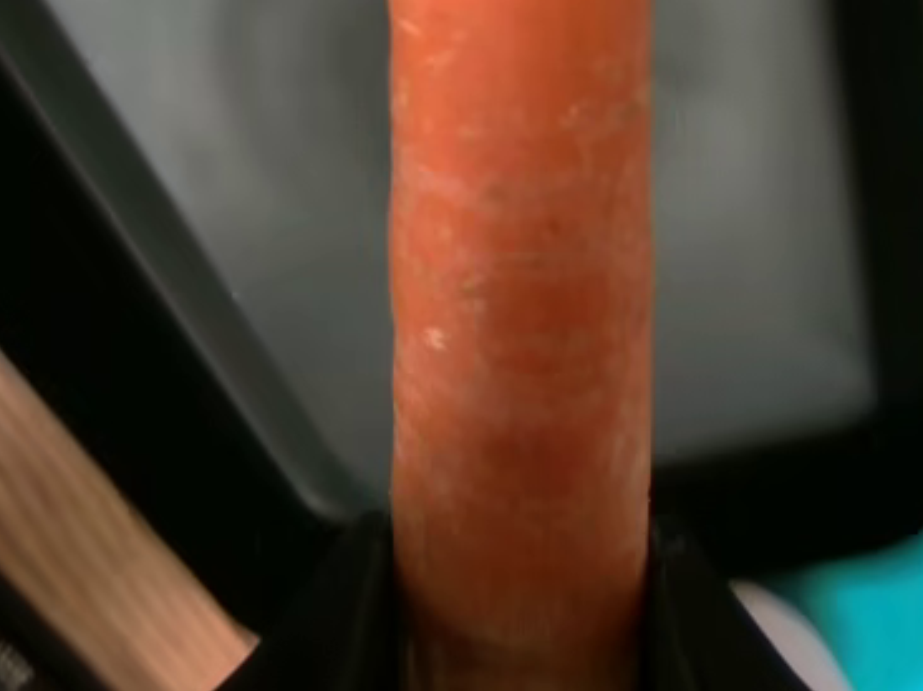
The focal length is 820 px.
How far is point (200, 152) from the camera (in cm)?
19.1
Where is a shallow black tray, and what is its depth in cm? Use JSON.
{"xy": [215, 61], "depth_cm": 17.8}
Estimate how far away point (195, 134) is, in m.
0.188
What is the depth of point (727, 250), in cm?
19.9
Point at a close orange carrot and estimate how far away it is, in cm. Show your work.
Pixel: (520, 263)
Edge pixels: (392, 262), (651, 261)
Size in the image = √((651 − 392)² + (262 − 261)²) = 259 px
Actual size ≈ 2.4 cm
Depth = focal length × actual size / size in the image = 820 × 2.4 / 259 = 7.6 cm
